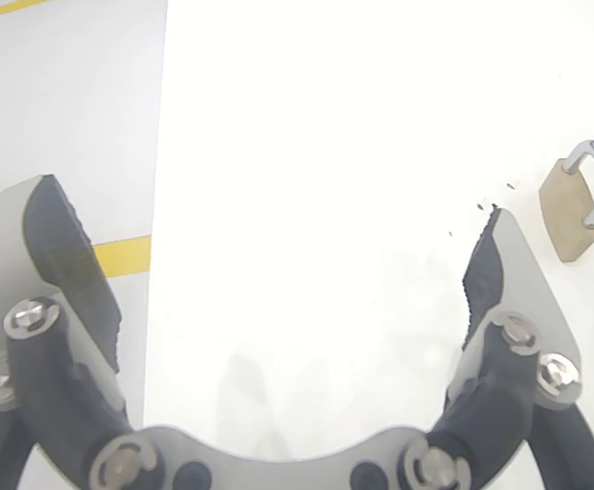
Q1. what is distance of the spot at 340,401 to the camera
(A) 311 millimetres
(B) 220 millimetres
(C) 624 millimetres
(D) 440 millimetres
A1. (B)

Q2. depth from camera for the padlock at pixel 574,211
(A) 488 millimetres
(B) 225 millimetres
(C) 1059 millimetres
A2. (B)

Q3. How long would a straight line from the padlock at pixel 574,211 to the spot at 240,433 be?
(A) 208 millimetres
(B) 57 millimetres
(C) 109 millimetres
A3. (A)

